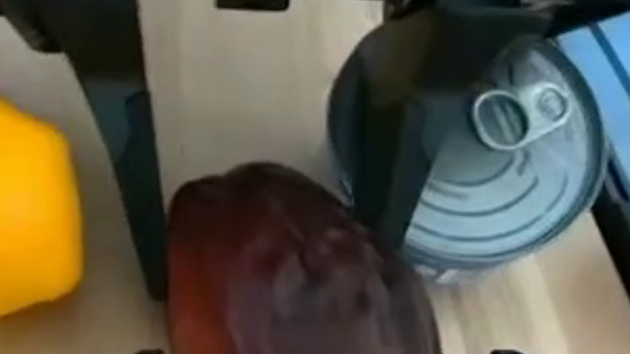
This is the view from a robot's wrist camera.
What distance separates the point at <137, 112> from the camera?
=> about 0.176 metres
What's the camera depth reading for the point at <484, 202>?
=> about 0.226 metres
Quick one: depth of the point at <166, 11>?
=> about 0.303 metres
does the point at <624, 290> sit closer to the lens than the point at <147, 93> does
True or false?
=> false
